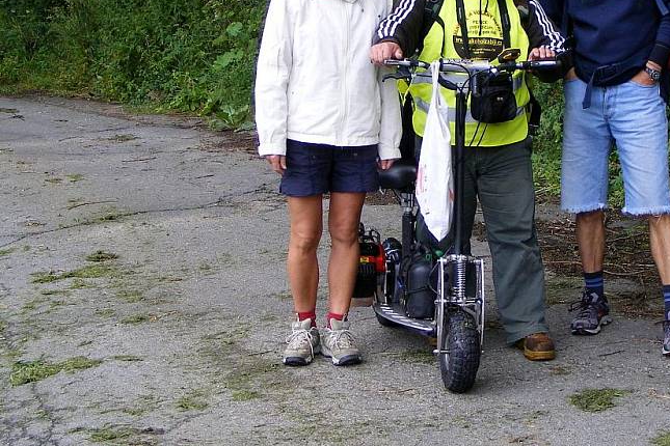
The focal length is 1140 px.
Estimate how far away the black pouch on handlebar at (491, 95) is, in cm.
482.8
